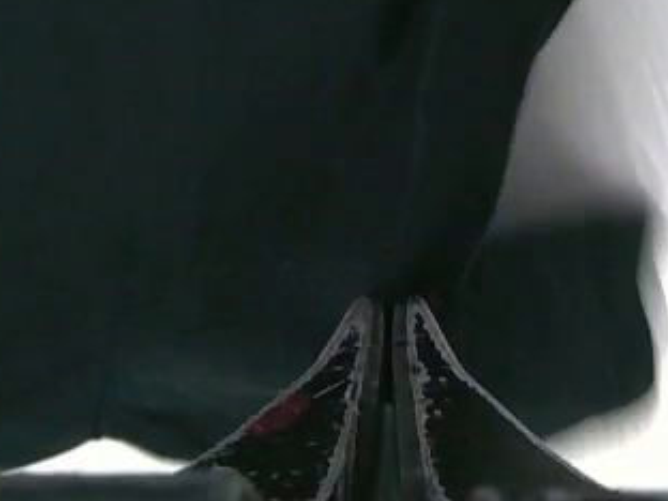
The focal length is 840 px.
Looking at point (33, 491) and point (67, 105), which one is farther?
point (67, 105)

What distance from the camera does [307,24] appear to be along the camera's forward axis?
0.229 m

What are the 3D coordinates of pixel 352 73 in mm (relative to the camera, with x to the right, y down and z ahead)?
(5, -49, 229)

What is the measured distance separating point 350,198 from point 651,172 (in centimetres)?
9.2

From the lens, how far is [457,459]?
0.264 ft

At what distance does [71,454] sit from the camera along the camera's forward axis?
0.977 ft

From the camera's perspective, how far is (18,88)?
264 millimetres

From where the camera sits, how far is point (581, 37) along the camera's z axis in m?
0.244

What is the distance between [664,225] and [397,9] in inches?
4.15

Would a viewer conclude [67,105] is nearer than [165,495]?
No

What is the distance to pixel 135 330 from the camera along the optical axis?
27.5 cm

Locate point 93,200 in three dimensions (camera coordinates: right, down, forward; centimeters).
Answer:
(-7.4, -1.6, 26.8)

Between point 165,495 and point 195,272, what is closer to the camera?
point 165,495

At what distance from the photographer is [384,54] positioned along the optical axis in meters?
0.225

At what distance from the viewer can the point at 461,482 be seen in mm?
74

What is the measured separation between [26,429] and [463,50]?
197 millimetres

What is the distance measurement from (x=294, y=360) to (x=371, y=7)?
104 mm

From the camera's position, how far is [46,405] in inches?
11.62

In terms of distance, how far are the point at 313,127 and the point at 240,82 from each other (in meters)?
0.025

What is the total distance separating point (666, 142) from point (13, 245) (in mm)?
208

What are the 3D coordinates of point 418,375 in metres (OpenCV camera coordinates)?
(0.011, 0.015, 0.105)
